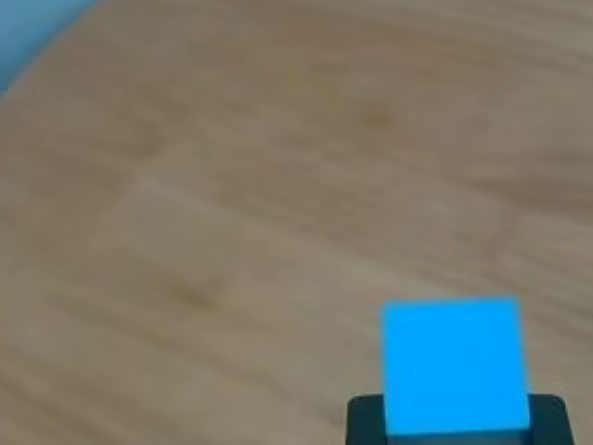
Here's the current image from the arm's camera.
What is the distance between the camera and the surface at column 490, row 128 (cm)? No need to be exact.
35 centimeters

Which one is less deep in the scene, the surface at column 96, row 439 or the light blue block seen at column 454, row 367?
The light blue block seen at column 454, row 367

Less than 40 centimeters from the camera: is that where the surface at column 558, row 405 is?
Yep

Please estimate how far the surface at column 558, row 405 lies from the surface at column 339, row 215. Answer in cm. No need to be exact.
19 centimeters

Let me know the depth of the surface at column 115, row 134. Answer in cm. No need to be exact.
41 centimeters

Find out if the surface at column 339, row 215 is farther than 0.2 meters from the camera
Yep

